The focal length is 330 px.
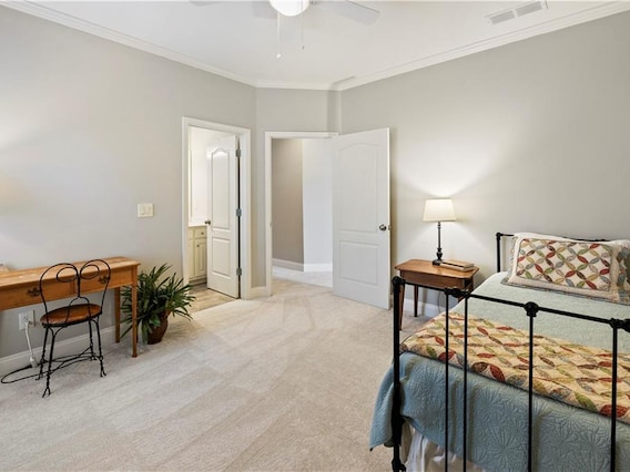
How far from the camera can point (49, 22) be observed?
8.92 ft

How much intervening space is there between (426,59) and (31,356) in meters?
4.63

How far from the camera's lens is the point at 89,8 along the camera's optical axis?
2.67m

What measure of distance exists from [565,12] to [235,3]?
106 inches

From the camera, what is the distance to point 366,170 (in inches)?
160

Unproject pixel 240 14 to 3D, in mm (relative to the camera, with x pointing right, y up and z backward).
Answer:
(-619, 1838, -2761)

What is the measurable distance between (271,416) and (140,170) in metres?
2.60

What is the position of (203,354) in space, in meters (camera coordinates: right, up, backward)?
(-0.96, -1.02, -2.88)

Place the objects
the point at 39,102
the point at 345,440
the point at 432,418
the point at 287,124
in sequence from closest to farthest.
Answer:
the point at 432,418 → the point at 345,440 → the point at 39,102 → the point at 287,124

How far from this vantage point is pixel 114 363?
8.98ft

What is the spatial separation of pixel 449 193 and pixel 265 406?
278 cm

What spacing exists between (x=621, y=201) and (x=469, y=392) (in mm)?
2505

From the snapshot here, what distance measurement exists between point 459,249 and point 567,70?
1.85 metres

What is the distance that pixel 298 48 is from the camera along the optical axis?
335cm

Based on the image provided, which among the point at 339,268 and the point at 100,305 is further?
the point at 339,268

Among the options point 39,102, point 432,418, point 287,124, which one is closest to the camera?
point 432,418

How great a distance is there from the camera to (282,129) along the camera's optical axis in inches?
175

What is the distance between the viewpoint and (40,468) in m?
1.66

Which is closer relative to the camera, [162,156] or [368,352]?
[368,352]

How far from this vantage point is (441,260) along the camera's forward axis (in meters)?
3.48

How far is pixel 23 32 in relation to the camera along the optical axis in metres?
2.61

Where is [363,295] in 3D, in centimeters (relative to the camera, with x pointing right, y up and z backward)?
(62, -76, -421)
